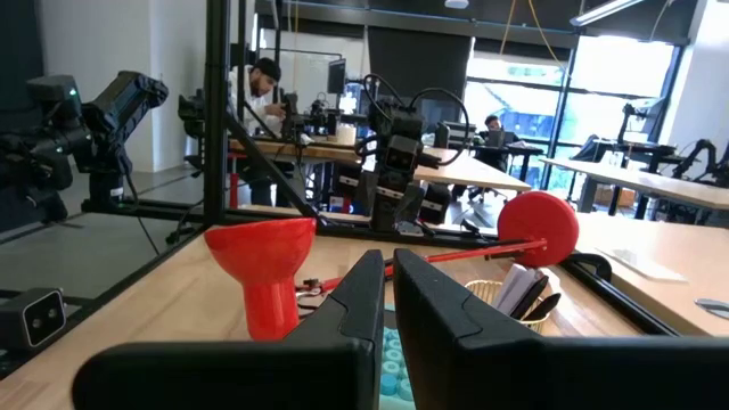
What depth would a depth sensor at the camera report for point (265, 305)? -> Approximately 386mm.
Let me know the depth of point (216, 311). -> Approximately 458mm.
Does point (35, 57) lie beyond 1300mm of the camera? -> Yes.
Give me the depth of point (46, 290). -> Approximately 371mm.
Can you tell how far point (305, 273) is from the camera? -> Approximately 592mm.
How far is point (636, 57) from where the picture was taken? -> Approximately 4674mm.
